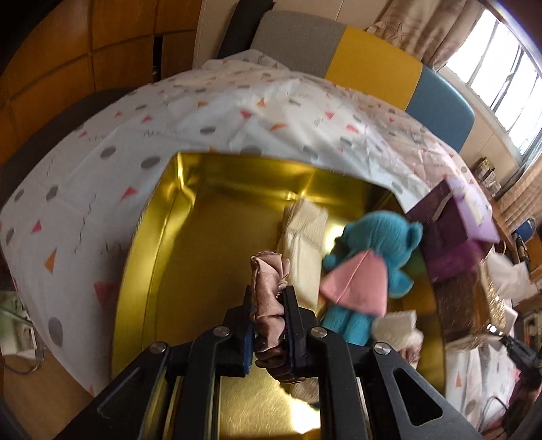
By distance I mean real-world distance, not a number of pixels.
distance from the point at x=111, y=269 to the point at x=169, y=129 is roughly 25.5 cm
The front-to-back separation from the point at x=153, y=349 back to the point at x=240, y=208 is 17.0 cm.
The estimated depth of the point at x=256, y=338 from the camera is 8.6 cm.
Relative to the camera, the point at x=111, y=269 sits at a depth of 16.0 cm.
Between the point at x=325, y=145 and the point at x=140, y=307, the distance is 36.1 cm.
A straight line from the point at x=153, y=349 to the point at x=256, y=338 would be 4.5 cm long.
